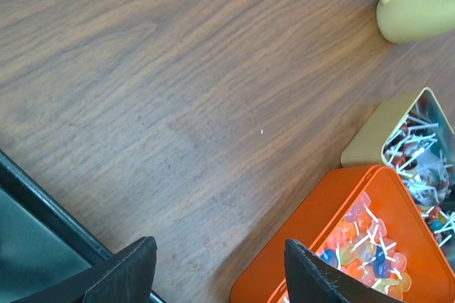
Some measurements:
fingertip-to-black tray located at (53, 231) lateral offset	0.111 meters left
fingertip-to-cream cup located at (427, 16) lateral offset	0.208 meters right
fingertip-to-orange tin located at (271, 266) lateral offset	0.036 meters right
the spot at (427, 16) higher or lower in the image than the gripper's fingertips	higher
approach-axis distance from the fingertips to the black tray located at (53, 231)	0.038 meters
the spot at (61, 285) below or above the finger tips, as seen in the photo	below
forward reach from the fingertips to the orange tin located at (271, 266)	0.045 meters
